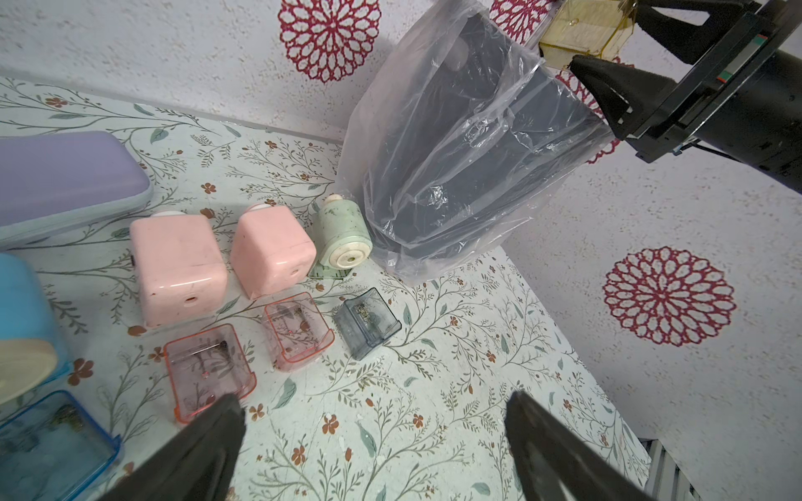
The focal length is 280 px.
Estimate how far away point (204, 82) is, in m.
0.418
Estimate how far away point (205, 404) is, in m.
0.222
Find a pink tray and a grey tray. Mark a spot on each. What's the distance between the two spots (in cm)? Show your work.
Pink tray: pixel (209, 369), depth ≈ 23.7 cm
Grey tray: pixel (369, 330), depth ≈ 33.3 cm
Difference in the image plane ≈ 13.0 cm
Depth difference = 33.3 - 23.7 = 9.6 cm
Straight-line distance = sqrt(difference in the image plane^2 + depth difference^2) = sqrt(13.0^2 + 9.6^2) = 16.2 cm
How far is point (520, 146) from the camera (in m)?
0.260
